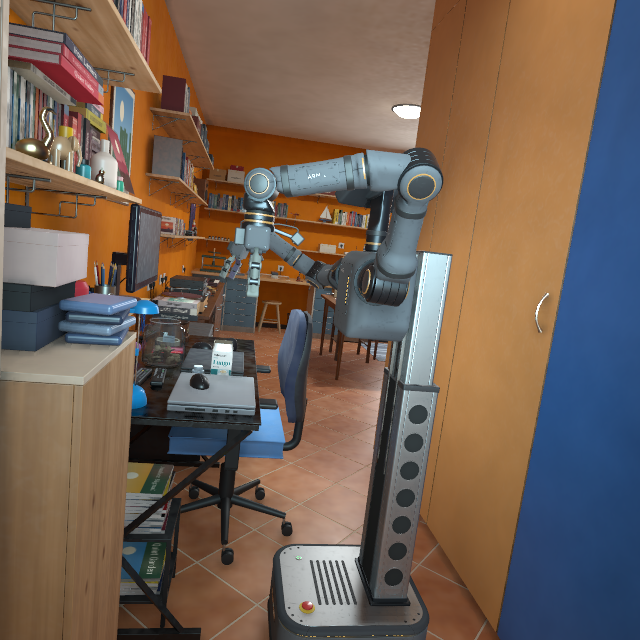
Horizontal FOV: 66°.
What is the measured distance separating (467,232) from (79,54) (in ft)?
5.445

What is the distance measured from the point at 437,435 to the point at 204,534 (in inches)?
45.37

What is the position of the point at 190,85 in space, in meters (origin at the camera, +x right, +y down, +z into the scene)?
(-1.328, -2.405, 5.019)

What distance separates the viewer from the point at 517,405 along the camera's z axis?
1.707 m

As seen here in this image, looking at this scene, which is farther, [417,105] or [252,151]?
[252,151]

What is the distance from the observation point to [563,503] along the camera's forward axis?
143.3cm

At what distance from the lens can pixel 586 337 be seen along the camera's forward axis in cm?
140.3

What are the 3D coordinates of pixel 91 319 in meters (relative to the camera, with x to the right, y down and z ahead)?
(-0.467, -0.001, 1.001)

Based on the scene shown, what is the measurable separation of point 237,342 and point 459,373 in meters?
1.161

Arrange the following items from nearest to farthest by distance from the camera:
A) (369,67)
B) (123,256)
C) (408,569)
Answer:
(408,569), (123,256), (369,67)

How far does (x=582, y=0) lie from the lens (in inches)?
61.47

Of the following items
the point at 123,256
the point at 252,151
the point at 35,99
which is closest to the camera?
the point at 35,99

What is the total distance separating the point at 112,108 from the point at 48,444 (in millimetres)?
2031

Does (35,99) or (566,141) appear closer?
(35,99)

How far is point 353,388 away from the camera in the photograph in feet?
15.588

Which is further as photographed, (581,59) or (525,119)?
(525,119)

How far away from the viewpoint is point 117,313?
1039 mm

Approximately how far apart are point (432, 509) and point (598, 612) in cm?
107.0

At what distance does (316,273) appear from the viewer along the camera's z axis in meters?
1.879

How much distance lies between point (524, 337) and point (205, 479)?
1.813 meters

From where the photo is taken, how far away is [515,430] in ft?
5.595

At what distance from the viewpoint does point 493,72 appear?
211.2cm

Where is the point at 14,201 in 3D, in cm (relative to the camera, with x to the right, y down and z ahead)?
(-92.2, -35.7, 147.7)
